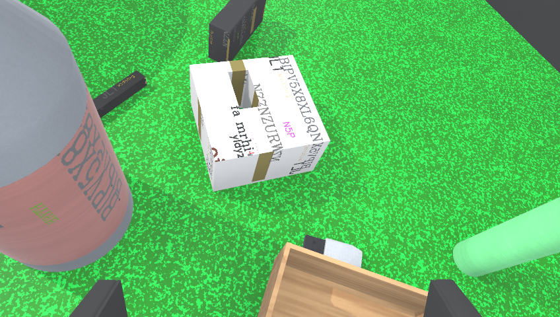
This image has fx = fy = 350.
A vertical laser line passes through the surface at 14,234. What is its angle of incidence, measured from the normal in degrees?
90
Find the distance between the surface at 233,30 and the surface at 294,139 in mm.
97
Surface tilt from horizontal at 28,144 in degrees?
90
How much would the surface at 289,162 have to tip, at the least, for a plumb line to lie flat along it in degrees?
0
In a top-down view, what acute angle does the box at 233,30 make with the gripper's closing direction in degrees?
66
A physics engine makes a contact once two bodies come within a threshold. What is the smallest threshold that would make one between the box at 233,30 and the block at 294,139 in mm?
30
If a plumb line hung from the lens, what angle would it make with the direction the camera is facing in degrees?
31
